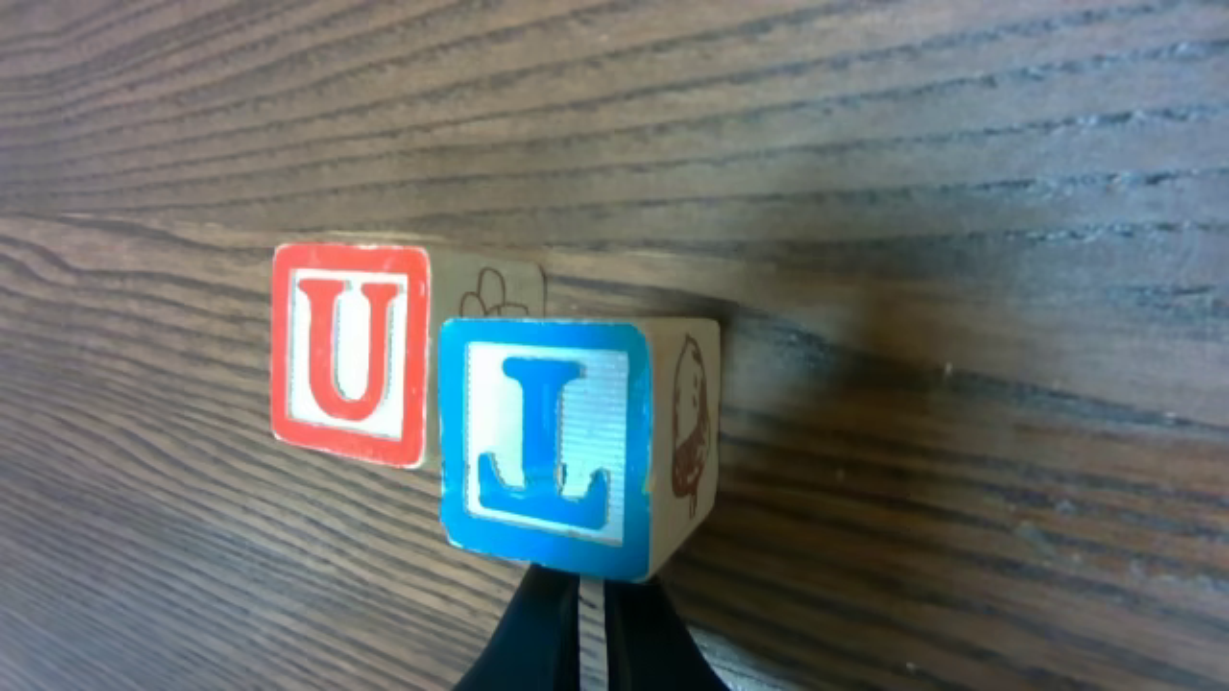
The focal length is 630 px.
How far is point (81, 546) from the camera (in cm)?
17.3
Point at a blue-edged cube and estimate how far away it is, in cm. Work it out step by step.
Location: (578, 400)
Edge pixels: (579, 321), (579, 572)
Size in pixels = 572 - 321 = 251 px
True size ~ 3.0 cm
Depth = focal length * true size / size in pixels = 630 * 3.0 / 251 = 7.5 cm
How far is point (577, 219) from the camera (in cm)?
10.7
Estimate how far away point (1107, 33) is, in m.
0.076
